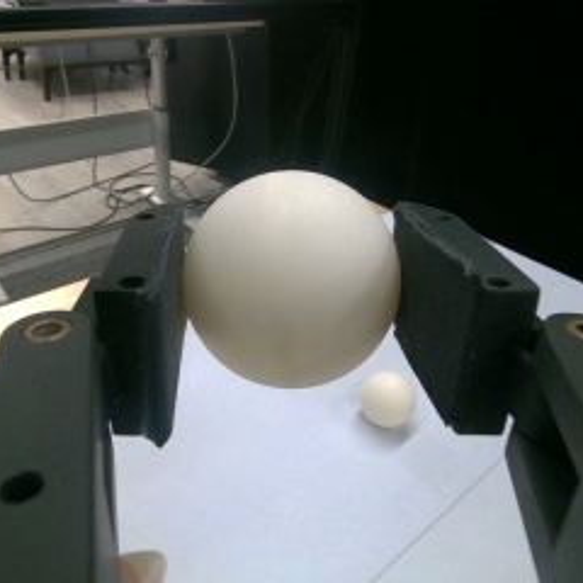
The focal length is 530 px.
- Do you know how wide the white ball located at 389,394 is in centimetres? Return JSON.
- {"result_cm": 3.5}
- How far away does the white ball located at 389,394 sit from the point where this was shot in centimetres? Return JSON.
- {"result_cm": 36.7}
